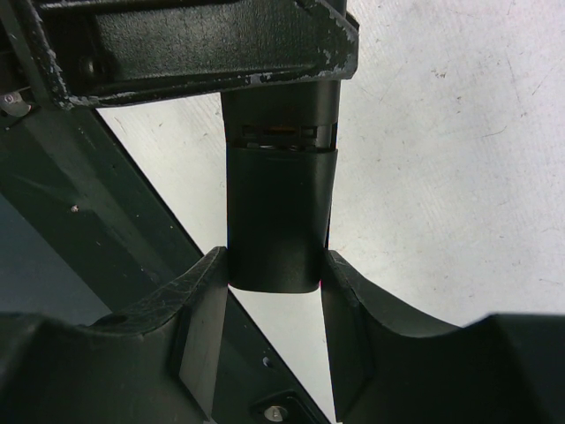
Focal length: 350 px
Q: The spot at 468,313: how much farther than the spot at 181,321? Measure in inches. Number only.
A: 11.7
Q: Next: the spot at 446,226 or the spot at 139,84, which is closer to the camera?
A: spot at 139,84
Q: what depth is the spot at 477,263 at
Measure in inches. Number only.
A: 13.6
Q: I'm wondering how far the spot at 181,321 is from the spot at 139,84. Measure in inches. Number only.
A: 2.6
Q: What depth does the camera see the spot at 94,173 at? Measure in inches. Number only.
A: 12.8
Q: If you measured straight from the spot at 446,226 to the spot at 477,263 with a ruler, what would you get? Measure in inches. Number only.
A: 2.2
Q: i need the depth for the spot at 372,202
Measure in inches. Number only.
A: 12.8
